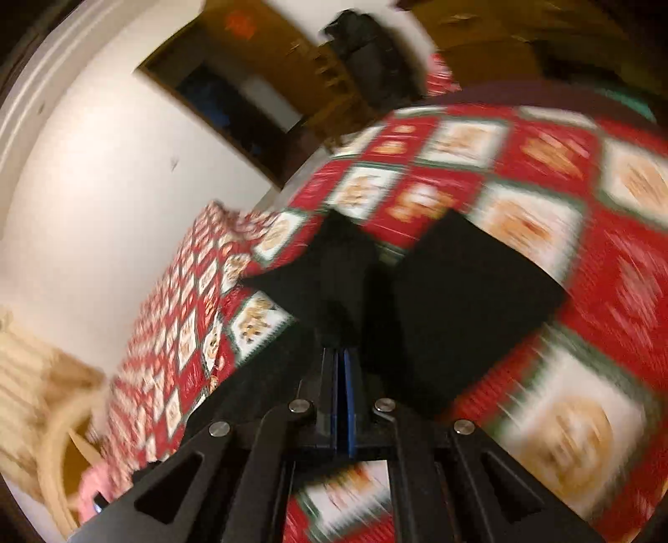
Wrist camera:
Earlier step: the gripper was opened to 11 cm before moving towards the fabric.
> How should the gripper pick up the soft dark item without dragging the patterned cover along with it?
Pinch a raised fold of the black fabric and lift it straight up, keeping the fingertips clear of the cover.
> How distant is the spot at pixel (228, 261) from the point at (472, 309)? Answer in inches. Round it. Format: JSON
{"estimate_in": 18}
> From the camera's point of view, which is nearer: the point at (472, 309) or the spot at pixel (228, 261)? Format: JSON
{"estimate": "point at (472, 309)"}
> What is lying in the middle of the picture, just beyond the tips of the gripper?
Crumpled black fabric
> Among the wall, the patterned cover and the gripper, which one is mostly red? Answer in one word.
Cover
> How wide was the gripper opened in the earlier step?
The gripper was opened to 11 cm.
